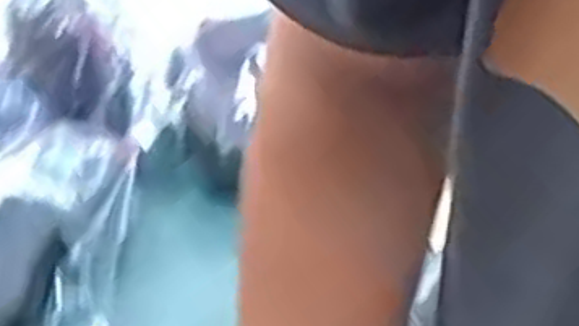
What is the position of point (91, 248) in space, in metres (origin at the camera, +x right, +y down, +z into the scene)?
(-0.179, 0.078, 0.923)

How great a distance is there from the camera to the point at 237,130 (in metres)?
1.047

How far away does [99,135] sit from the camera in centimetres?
97.0

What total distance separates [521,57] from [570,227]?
0.196ft

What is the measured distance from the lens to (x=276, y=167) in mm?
459

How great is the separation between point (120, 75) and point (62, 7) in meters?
0.098

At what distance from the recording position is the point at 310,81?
452 mm

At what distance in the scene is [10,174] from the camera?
2.994 feet

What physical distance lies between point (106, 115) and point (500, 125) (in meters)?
0.794

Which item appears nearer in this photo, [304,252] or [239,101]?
[304,252]

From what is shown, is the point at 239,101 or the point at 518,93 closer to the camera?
the point at 518,93

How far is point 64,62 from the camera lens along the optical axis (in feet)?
3.362

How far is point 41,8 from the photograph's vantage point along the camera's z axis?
39.30 inches

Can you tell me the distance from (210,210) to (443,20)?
2.281 feet

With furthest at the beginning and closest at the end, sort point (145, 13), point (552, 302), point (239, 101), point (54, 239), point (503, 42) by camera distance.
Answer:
point (145, 13), point (239, 101), point (54, 239), point (552, 302), point (503, 42)

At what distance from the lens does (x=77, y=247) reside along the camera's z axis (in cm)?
91.9

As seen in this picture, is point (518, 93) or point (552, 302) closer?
point (518, 93)

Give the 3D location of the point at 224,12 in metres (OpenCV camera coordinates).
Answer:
(-0.080, -0.185, 1.256)

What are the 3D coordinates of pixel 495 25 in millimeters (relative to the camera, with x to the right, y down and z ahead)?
(57, -38, 284)

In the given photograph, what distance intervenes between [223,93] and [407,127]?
0.606 m

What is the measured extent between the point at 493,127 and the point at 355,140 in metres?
0.152

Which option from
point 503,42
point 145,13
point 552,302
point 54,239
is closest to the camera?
point 503,42

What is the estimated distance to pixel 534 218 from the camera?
323 mm
